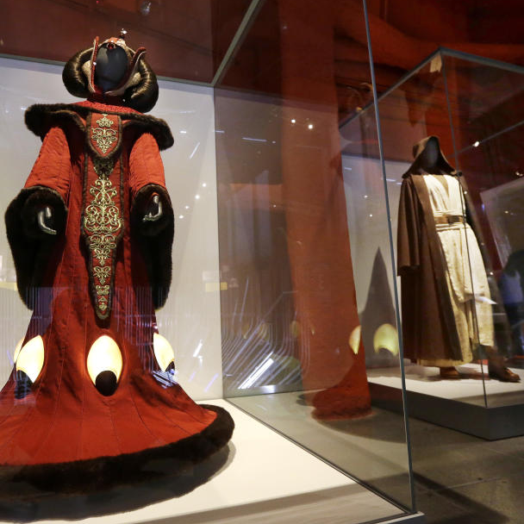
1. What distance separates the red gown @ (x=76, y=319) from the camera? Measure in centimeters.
about 179.1 cm
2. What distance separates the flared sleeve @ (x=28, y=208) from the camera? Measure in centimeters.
about 175.8 cm
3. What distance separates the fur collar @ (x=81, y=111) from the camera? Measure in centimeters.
about 199.5 cm
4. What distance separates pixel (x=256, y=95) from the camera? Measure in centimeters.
about 273.6 cm
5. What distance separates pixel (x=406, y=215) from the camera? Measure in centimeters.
about 297.2 cm
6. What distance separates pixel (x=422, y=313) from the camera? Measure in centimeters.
about 295.3 cm
